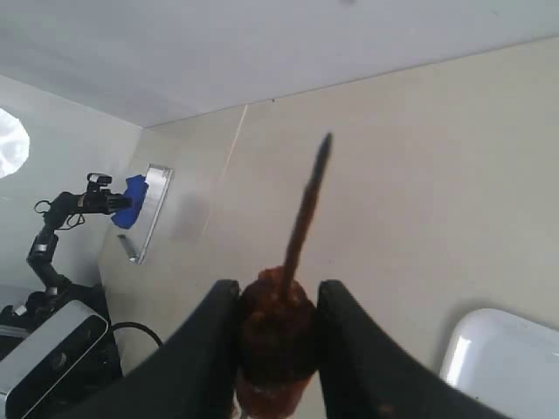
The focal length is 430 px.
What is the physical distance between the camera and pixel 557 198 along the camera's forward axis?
0.968ft

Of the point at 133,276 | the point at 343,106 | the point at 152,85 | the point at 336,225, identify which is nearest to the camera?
the point at 336,225

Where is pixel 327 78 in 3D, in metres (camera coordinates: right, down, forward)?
(0.068, -0.156, 0.592)

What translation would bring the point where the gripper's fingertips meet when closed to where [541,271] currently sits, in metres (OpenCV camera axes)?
(0.175, 0.020, 0.169)

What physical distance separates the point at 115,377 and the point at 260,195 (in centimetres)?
69.6

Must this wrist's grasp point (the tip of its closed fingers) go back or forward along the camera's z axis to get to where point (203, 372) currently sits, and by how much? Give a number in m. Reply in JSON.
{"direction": "back", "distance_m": 0.047}

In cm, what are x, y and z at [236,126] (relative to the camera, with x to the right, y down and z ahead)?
(-8.9, -14.1, 91.3)

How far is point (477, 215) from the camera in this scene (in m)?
0.34

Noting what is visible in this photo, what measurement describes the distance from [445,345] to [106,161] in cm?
200.2

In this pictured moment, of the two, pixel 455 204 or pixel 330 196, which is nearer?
pixel 455 204

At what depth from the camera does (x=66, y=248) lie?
2018 mm

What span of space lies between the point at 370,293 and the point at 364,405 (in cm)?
36.2

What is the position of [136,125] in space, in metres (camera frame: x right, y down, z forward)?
(-0.687, -0.327, 2.100)

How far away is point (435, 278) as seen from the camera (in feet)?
1.18

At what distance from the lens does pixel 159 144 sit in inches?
63.30

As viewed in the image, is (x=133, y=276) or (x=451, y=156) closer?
(x=451, y=156)

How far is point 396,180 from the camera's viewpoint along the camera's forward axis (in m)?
0.44

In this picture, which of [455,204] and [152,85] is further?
[152,85]

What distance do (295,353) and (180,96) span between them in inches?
40.64

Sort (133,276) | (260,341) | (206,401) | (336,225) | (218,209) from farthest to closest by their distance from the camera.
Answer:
(133,276) → (218,209) → (336,225) → (260,341) → (206,401)

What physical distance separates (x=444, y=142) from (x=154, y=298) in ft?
2.74

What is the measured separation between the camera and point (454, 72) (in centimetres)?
41.8

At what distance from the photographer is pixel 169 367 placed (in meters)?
0.07

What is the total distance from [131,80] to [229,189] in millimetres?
471

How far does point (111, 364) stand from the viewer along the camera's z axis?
1129mm

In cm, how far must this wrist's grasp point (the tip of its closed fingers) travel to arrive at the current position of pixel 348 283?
34.2

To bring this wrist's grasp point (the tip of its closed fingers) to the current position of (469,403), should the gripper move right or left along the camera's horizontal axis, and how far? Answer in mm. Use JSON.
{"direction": "right", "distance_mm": 29}
